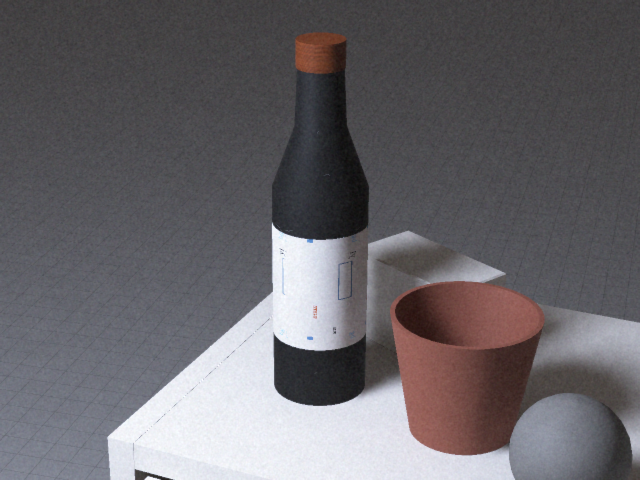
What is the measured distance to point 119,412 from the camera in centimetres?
139.5

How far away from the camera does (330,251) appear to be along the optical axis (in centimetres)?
78.4

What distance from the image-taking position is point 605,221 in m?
1.90

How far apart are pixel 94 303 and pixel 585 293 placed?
0.63 meters

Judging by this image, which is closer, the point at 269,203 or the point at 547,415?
the point at 547,415

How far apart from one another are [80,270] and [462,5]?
5.698 feet

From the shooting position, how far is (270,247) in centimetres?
181.0

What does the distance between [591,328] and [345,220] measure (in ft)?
0.80

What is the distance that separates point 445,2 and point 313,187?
8.375 feet

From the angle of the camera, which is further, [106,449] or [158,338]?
[158,338]

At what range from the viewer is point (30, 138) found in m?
2.25

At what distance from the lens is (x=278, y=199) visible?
78.5cm

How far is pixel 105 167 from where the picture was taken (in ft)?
6.92

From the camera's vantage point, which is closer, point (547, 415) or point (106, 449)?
point (547, 415)

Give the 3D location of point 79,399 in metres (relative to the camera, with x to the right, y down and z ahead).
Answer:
(-0.264, 0.175, 1.420)

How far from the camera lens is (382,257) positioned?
883 millimetres

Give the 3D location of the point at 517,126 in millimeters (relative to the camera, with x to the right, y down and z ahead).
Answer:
(353, -203, 2318)
